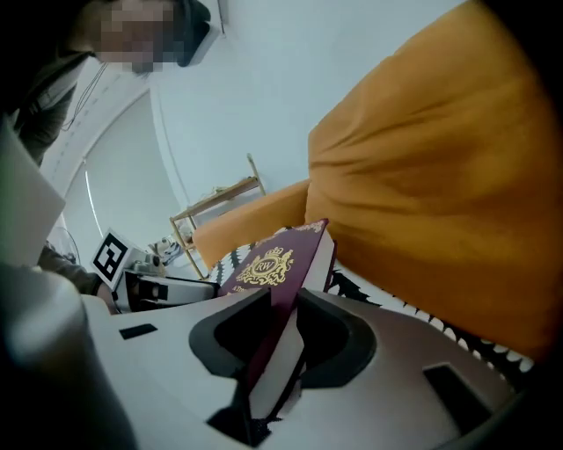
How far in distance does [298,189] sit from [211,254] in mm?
398

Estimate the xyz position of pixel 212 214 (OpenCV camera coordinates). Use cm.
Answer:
(-60.2, -9.5, 106.9)

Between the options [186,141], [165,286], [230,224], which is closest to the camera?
[165,286]

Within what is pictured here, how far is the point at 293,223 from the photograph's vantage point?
0.482m

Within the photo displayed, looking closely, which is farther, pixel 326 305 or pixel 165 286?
pixel 165 286

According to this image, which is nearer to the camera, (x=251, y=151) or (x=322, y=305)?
(x=322, y=305)

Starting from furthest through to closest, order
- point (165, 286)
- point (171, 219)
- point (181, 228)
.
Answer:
1. point (181, 228)
2. point (171, 219)
3. point (165, 286)

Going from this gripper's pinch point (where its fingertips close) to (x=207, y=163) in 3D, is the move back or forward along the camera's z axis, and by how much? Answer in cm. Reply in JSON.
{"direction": "forward", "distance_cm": 85.1}

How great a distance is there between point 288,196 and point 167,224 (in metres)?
1.392

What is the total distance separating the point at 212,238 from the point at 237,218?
0.116 metres

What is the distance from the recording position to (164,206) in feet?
3.580

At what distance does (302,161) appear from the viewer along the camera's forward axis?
101.2 cm

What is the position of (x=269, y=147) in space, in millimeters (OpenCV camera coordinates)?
(-104, -646, 1008)

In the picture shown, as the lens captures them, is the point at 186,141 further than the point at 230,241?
Yes

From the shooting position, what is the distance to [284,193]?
1.571 feet

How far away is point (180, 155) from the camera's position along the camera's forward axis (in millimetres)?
896

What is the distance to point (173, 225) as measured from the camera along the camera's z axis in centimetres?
76.6

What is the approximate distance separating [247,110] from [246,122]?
125 millimetres

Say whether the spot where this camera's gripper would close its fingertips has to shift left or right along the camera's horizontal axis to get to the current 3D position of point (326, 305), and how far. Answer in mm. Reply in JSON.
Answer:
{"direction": "right", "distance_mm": 35}

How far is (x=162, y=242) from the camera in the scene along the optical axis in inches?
44.34

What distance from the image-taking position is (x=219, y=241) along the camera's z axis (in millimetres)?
443

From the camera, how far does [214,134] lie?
91.2 cm

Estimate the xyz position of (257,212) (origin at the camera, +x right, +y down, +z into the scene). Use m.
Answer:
(-0.087, -0.044, 0.456)

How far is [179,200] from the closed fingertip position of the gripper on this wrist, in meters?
1.274

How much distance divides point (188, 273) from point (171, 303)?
95.5 cm

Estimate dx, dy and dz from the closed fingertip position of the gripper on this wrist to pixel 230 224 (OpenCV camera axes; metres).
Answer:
(-0.173, -0.054, 0.334)

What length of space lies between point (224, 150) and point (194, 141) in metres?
0.292
